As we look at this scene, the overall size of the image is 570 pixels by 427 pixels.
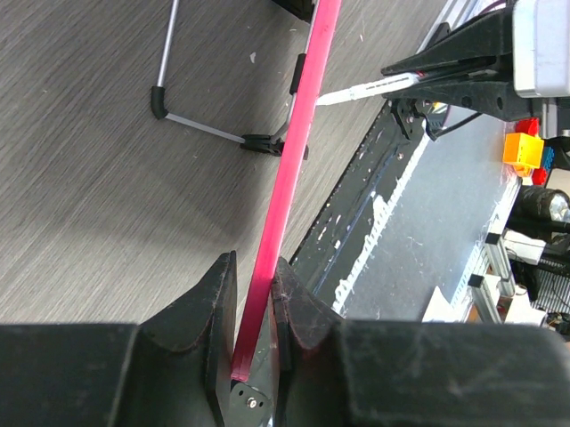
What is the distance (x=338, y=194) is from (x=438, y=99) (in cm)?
23.6

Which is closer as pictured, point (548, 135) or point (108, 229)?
point (548, 135)

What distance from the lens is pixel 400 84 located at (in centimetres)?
28.5

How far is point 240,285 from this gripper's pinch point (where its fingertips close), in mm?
259

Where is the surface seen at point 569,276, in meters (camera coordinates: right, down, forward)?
(2.551, 0.565, 3.631)

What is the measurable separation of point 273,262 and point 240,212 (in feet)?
0.898

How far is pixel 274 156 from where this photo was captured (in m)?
0.411

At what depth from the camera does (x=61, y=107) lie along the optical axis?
0.258 m

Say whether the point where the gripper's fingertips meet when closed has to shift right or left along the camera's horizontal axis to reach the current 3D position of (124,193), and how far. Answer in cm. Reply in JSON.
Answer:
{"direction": "left", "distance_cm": 11.5}

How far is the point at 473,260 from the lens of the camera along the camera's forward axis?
87.6 centimetres

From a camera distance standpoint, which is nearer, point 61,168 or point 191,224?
point 61,168

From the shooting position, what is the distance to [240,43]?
14.15 inches

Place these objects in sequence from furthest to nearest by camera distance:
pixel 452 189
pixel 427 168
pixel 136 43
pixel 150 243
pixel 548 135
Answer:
pixel 452 189 → pixel 427 168 → pixel 150 243 → pixel 136 43 → pixel 548 135

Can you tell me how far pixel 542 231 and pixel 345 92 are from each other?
3748 millimetres

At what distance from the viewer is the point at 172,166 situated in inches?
12.86

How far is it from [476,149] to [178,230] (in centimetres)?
68.0

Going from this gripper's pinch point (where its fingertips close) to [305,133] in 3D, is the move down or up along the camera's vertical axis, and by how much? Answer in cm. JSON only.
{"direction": "up", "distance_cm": 4.3}

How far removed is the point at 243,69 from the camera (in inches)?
14.41

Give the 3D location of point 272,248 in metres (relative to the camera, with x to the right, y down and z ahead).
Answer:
(-0.004, 0.011, 0.118)

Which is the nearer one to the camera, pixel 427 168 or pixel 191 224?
pixel 191 224

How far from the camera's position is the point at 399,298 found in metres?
0.651

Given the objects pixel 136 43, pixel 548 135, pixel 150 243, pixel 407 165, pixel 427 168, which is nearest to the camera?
pixel 548 135

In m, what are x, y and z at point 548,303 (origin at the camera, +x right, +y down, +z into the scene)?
(2.431, 0.838, 3.725)

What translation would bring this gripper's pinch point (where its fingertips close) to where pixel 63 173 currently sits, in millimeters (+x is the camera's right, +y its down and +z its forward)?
(-145, -48, 116)

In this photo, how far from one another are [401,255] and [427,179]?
0.140 metres

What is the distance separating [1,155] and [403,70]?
28.5 cm

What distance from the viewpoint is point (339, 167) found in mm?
495
